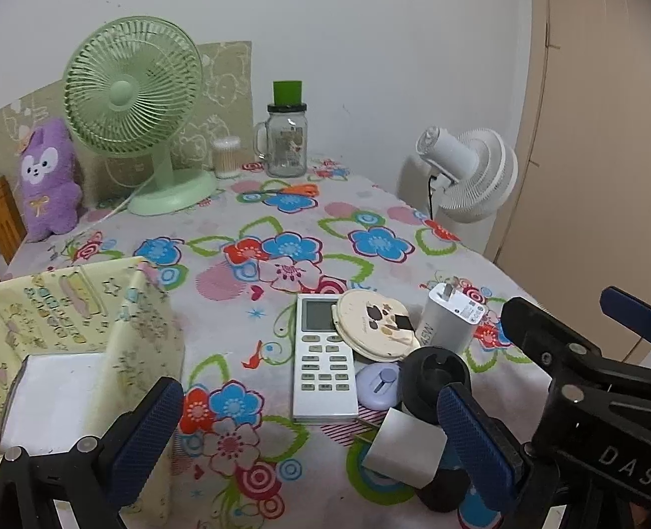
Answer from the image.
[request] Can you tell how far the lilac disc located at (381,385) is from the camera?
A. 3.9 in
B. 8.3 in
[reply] B
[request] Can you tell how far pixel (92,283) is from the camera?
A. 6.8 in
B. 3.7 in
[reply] A
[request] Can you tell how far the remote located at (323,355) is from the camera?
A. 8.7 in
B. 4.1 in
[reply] A
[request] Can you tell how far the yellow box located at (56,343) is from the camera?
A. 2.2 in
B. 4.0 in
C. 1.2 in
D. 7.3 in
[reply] D
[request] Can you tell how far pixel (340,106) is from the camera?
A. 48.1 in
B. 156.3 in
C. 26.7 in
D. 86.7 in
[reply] C
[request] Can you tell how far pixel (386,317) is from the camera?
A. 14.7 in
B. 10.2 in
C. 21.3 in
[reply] B
